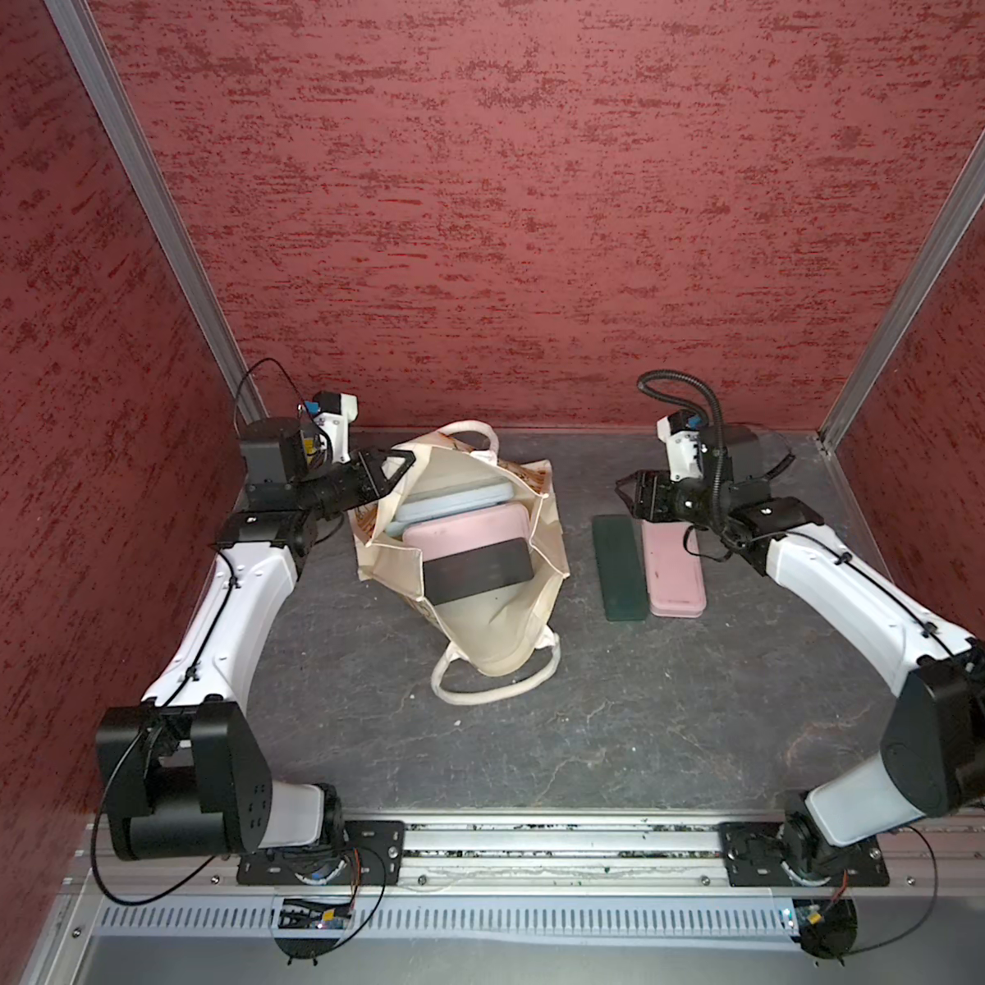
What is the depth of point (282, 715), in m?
0.869
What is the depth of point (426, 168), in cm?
85.1
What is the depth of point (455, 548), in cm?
93.7
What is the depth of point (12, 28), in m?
0.651
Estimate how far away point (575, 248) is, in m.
0.943
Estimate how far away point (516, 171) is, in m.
0.852
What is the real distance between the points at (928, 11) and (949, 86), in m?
0.108
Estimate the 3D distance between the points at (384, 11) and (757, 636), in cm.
101.0
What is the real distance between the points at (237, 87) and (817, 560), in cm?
91.3
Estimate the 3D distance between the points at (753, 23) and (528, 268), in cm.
42.1
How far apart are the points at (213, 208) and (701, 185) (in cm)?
73.6
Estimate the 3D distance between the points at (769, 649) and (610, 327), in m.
0.604
